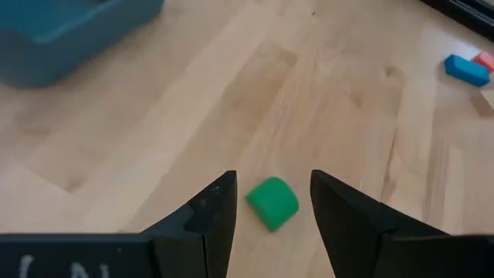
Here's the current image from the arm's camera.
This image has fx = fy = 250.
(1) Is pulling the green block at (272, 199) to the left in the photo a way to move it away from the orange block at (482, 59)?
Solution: Yes.
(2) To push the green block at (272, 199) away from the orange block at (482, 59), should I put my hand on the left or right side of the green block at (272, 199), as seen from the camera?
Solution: Right.
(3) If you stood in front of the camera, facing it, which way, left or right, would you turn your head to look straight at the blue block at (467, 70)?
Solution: Left.
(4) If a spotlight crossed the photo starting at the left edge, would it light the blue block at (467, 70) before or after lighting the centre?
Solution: After.
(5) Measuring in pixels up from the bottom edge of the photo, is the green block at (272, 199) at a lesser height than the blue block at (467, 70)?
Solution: Yes.
